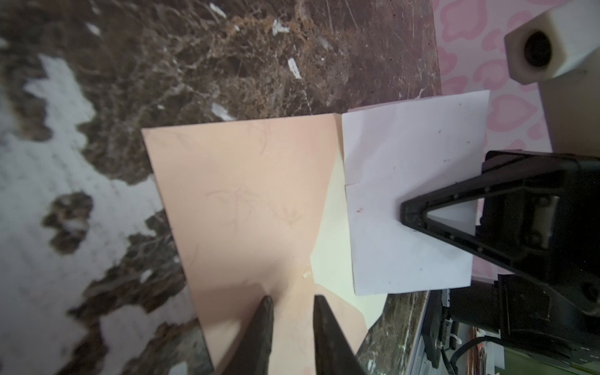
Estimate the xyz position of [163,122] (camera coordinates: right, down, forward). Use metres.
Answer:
(-0.043, -0.021, 0.071)

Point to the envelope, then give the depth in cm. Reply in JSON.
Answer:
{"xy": [243, 194], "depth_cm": 9.1}

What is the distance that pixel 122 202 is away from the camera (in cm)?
6.3

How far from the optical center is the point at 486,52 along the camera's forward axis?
432mm

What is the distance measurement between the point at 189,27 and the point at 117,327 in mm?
96

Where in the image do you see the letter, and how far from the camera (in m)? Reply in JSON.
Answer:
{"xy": [405, 146], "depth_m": 0.138}

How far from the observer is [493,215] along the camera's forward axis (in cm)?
13.8

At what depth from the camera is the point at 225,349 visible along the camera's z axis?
83 mm

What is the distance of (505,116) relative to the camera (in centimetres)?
45.0

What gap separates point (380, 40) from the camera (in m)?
0.211

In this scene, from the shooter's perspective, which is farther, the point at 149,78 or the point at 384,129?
the point at 384,129

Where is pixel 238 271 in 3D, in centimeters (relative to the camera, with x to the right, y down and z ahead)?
(-2.3, 3.3, 8.8)

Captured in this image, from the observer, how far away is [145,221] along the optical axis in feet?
0.219

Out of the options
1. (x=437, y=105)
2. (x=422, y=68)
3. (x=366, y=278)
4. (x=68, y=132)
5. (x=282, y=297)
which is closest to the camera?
(x=68, y=132)

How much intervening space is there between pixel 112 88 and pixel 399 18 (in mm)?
316

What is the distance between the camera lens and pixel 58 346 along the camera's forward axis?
53 millimetres

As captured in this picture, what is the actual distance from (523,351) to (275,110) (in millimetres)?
391

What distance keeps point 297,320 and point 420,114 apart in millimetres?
136

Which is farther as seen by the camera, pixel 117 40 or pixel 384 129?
pixel 384 129
